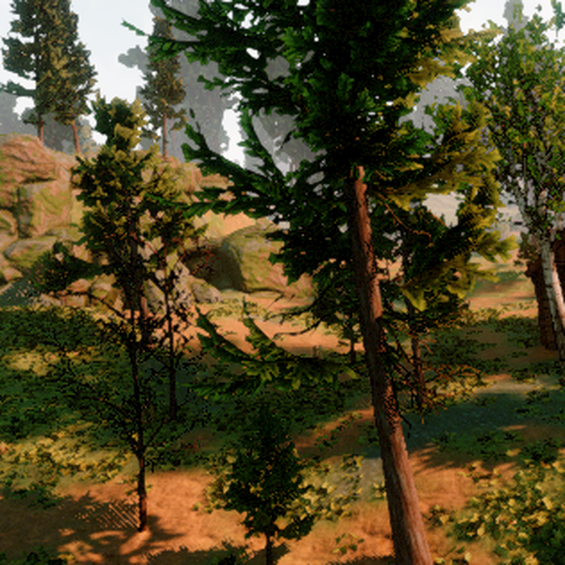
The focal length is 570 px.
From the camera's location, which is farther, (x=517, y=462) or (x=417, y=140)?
(x=517, y=462)

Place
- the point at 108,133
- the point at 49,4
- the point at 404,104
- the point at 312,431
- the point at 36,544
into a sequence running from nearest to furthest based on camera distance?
1. the point at 404,104
2. the point at 36,544
3. the point at 312,431
4. the point at 108,133
5. the point at 49,4

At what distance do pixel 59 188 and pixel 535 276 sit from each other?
99.1 feet

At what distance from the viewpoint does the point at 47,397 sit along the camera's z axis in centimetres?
2435

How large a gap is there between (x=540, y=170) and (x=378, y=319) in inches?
497

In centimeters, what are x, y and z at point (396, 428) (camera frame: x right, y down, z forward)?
(248, 299, 1260)

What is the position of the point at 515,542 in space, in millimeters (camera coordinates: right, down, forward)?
(5108, 5525, 12827)

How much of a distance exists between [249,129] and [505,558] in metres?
10.3

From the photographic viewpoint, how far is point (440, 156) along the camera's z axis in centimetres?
1255

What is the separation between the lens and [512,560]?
12390 mm

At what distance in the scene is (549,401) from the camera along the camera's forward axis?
710 inches

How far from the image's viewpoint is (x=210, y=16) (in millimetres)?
11398

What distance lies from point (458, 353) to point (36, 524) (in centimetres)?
1663

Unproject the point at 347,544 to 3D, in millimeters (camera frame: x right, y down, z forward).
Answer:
(1722, 6063, 14943)

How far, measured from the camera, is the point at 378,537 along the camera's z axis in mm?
14803

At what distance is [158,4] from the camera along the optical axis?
11.6 m

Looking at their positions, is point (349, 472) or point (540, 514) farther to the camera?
point (349, 472)

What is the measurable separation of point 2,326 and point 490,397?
22.4 metres

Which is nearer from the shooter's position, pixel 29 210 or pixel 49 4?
pixel 29 210

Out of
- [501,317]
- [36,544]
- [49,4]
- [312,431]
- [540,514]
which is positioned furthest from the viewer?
[49,4]

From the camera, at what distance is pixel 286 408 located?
73.6 feet

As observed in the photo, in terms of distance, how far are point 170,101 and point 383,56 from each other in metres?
55.5

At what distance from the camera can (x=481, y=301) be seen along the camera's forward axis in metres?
40.2
